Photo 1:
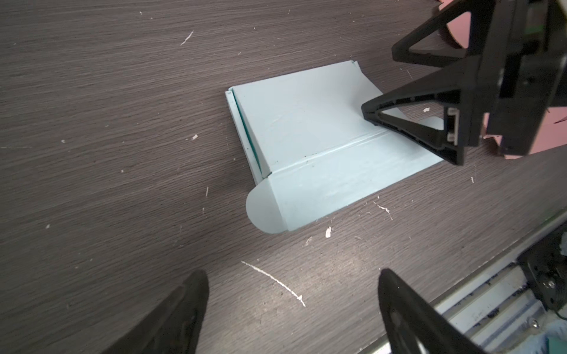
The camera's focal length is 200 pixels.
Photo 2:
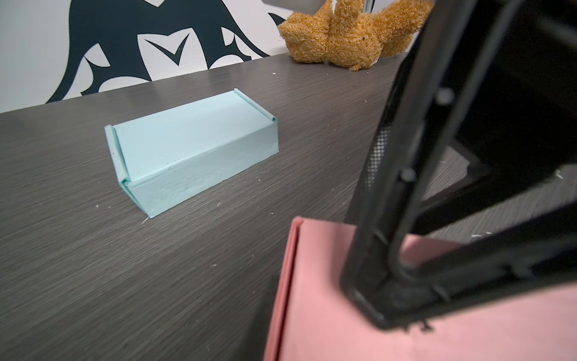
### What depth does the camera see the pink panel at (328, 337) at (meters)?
0.046

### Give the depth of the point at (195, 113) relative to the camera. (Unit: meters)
0.237

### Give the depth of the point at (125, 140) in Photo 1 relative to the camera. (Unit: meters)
0.200

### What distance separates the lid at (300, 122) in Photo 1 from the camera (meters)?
0.178

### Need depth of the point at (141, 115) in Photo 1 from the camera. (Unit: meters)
0.208

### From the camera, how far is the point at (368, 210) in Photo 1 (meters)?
0.242

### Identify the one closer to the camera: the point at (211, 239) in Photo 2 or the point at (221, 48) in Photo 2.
point at (211, 239) in Photo 2

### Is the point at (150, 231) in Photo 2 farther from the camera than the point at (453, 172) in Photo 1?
nope

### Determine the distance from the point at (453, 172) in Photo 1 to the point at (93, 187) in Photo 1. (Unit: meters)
0.427

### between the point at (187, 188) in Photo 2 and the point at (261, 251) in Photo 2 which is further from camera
point at (187, 188) in Photo 2

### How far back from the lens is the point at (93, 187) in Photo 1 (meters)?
0.186

